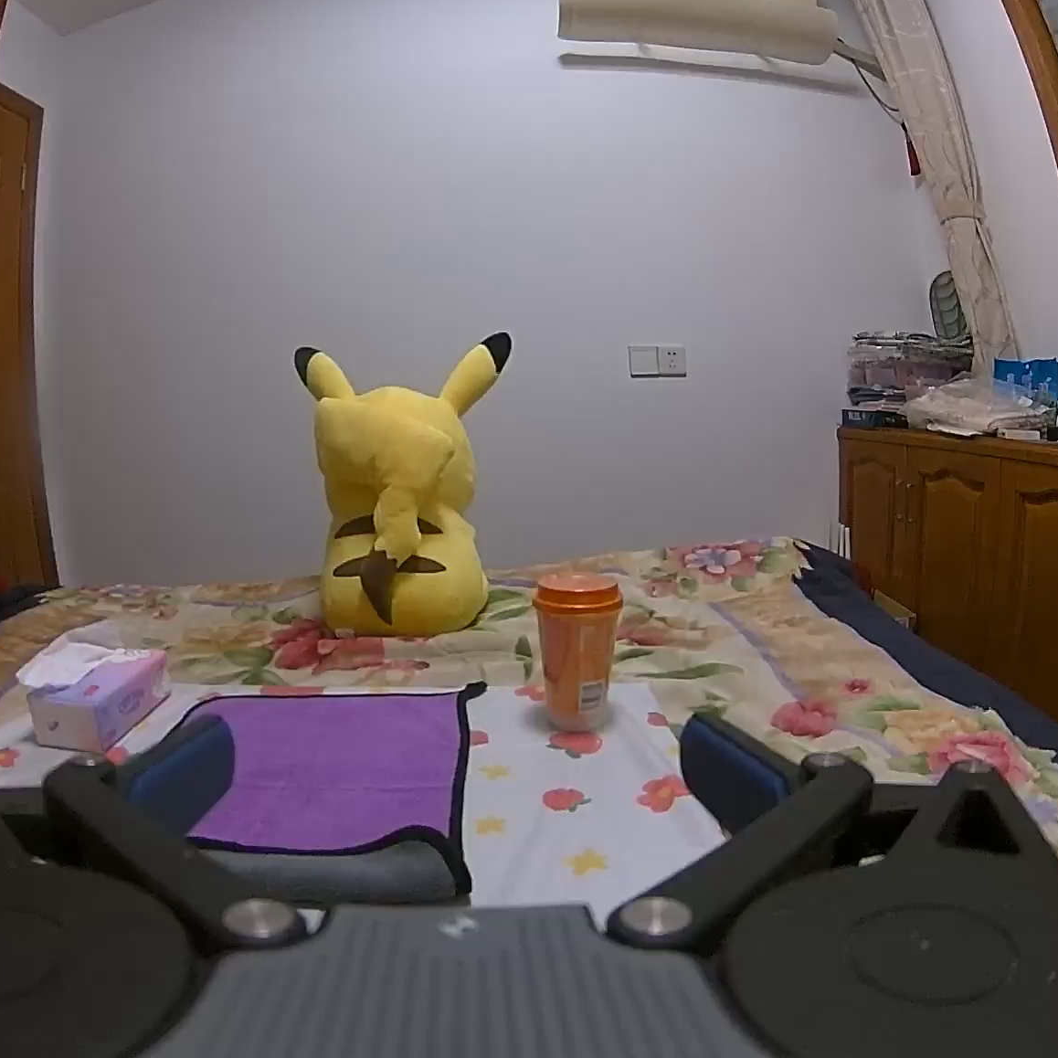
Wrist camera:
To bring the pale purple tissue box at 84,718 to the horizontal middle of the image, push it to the right.
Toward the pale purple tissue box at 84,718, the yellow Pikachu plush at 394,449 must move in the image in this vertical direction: down.
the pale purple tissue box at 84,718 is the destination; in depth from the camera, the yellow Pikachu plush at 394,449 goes closer
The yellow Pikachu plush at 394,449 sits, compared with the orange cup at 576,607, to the left in the photo.
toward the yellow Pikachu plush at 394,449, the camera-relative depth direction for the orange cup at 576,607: farther
